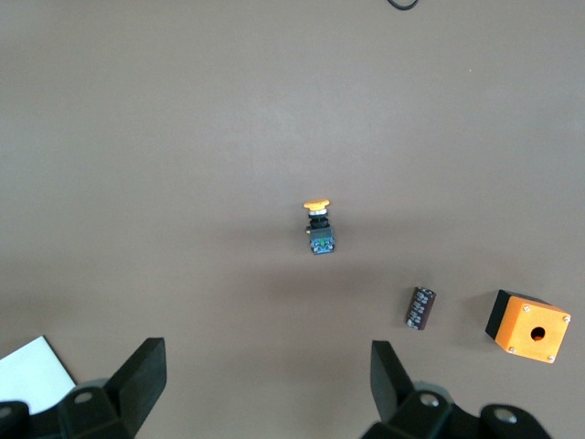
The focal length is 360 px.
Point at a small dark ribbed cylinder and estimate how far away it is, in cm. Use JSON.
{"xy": [420, 306], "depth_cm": 54.2}
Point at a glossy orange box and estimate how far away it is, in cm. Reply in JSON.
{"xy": [528, 326], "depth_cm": 50.1}
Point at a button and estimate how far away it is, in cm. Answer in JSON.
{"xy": [318, 228], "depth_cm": 53.1}
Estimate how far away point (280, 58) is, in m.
0.525
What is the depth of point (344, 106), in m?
0.531
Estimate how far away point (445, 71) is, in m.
0.517
